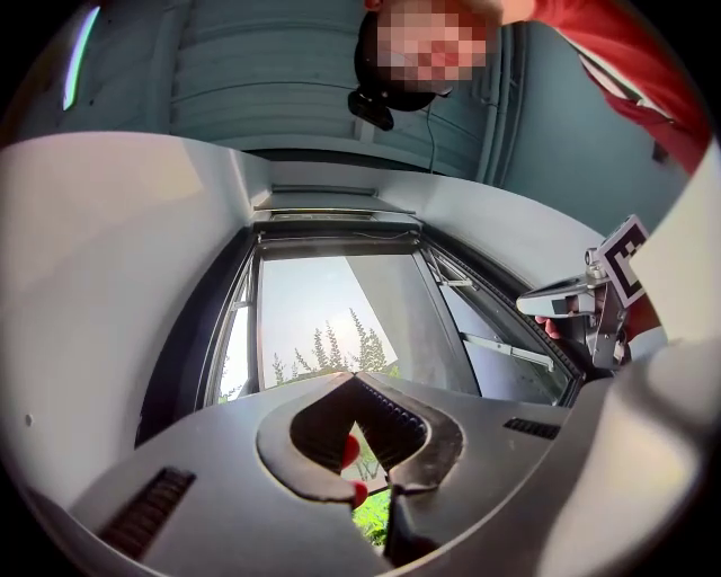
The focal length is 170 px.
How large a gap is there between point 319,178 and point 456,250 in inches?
39.42

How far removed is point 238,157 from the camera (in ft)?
1.17

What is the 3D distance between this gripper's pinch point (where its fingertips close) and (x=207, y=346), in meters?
0.23

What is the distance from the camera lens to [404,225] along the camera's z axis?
0.71m

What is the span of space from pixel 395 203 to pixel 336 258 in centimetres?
61.8

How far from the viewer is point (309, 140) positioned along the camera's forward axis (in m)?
0.97

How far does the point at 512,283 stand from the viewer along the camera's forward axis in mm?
398

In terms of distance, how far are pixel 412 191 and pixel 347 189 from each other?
529 mm

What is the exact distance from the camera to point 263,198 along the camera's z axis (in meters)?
0.74

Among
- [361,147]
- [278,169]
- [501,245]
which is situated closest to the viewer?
[501,245]

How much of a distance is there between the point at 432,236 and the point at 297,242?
548 millimetres

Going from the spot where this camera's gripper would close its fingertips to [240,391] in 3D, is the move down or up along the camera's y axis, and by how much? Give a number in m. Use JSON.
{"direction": "down", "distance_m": 0.172}

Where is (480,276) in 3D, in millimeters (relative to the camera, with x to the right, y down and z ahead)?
(376, -38, 464)

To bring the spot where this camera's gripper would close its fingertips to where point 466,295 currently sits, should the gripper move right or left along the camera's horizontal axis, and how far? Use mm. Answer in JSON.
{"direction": "right", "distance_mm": 380}

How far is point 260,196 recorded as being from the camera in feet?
2.26

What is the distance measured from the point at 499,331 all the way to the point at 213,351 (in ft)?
2.27

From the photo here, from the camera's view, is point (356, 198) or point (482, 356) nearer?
point (482, 356)

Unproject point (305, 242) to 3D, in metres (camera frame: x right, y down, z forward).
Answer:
(-0.189, -0.164, 0.584)

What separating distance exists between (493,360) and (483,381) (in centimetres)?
9.2

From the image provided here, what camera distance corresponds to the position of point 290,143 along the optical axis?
0.94 metres

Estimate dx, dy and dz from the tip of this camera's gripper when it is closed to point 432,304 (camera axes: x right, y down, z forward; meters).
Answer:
(0.282, 0.010, 0.536)

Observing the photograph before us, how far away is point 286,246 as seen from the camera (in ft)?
1.86

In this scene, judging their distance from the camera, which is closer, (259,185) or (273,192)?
(259,185)

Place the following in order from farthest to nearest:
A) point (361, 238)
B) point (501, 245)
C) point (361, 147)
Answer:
point (361, 147) > point (361, 238) > point (501, 245)

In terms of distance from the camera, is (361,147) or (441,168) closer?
(361,147)

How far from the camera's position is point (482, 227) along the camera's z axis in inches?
19.26

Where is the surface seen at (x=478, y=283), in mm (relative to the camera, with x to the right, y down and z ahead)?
(374, -17, 474)
